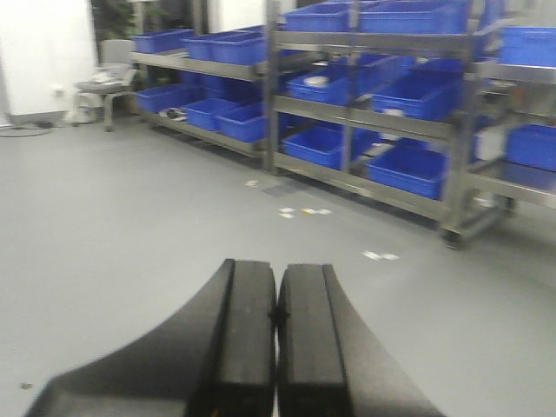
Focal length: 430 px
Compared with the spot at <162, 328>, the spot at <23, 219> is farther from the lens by 8 feet.
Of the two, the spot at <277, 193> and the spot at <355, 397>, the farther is the spot at <277, 193>.
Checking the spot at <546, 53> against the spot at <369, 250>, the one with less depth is the spot at <546, 53>.
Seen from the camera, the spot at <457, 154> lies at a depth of 6 feet.
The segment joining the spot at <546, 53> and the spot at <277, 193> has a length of 5 feet.
